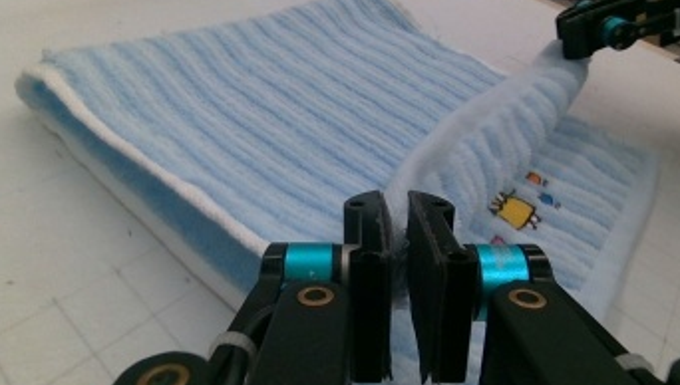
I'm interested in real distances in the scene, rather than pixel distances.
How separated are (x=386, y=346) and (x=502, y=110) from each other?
158 mm

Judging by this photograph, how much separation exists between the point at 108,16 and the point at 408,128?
0.209 metres

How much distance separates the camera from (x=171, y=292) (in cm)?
15.0

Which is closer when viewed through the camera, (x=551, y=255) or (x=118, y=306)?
(x=118, y=306)

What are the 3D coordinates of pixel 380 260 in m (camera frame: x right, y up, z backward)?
(0.008, -0.013, -0.082)

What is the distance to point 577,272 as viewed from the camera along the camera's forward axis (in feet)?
0.623

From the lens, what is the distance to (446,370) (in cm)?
8.2

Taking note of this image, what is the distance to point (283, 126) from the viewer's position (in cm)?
23.2

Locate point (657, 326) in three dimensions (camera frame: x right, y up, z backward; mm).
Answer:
(136, -58, -178)

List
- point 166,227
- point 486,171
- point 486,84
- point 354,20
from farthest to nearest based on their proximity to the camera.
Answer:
point 354,20 → point 486,84 → point 486,171 → point 166,227

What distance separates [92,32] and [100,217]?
0.158 metres

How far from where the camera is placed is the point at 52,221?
0.537ft

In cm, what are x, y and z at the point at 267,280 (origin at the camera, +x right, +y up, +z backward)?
(-1.4, -1.7, -8.4)

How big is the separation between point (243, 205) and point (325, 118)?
0.279 ft

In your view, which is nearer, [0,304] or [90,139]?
[0,304]

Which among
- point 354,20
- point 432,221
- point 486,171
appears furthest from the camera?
point 354,20

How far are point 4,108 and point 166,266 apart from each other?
12.4cm

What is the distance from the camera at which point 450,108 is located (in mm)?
274

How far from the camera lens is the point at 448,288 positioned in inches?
3.10

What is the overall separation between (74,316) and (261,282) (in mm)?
91

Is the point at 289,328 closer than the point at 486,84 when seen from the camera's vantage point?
Yes

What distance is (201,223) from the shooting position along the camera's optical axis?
6.28 inches

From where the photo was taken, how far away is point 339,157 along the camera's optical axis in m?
0.216
